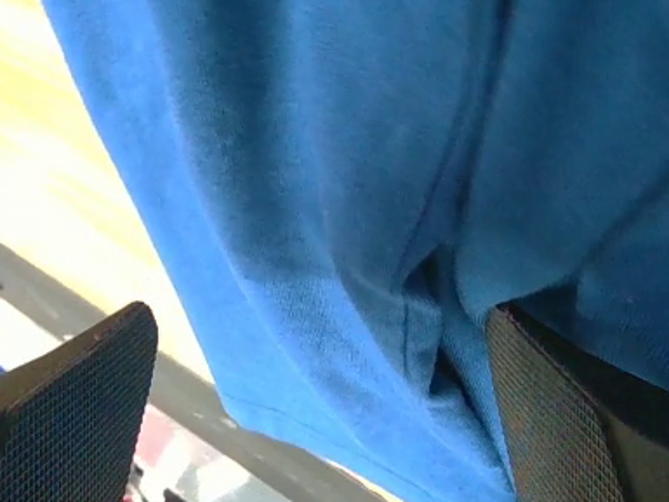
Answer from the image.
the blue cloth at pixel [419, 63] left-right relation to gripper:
right
